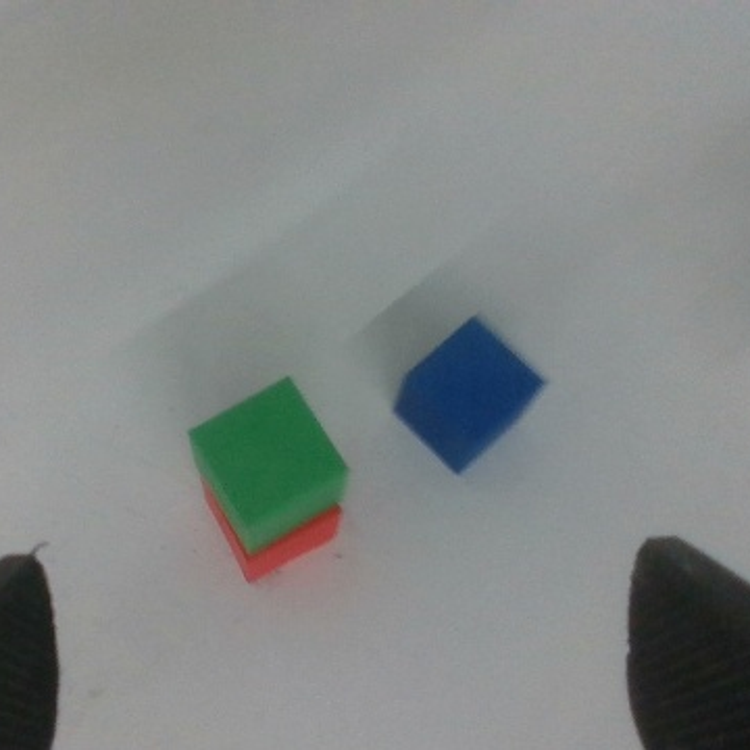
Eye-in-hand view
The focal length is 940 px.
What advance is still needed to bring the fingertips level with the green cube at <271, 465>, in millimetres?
245 millimetres from the fingertips.

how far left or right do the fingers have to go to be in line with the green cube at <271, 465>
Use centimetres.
About 2.0 centimetres to the left, I think.

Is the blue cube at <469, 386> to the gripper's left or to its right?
For the blue cube at <469, 386>, it's right.

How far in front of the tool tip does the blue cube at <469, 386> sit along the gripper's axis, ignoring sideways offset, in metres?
0.322 metres ahead.

